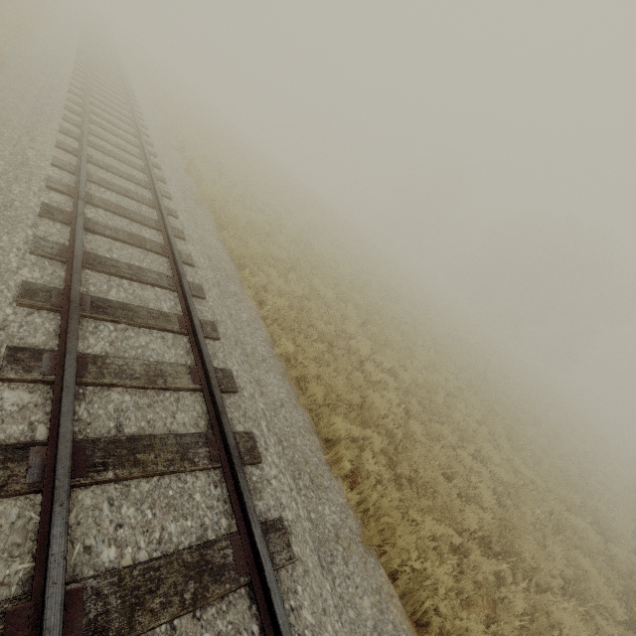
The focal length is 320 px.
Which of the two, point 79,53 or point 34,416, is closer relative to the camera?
point 34,416

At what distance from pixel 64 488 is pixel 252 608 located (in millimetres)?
1864

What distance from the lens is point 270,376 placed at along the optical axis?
567cm

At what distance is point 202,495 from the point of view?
3.21 m

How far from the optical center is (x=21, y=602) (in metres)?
1.99

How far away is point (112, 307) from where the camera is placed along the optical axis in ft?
14.1

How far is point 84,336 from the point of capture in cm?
378

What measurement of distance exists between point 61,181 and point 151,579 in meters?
6.68

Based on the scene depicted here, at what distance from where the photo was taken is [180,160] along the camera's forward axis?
1297cm

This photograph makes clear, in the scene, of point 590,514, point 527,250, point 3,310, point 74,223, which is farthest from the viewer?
point 527,250

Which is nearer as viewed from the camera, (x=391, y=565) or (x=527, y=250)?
(x=391, y=565)

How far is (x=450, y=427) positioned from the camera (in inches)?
362

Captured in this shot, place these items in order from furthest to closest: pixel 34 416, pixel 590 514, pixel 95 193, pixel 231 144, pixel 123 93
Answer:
pixel 231 144 > pixel 123 93 > pixel 590 514 > pixel 95 193 > pixel 34 416

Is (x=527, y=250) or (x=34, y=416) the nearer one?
(x=34, y=416)

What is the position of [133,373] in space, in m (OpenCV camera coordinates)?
(-2.17, 0.65, 3.74)

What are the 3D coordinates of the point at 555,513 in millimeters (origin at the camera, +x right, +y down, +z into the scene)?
(7232, 5958, 9703)

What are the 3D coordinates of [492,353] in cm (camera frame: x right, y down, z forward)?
(1525, 309, 2781)

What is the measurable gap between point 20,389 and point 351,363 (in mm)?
6424
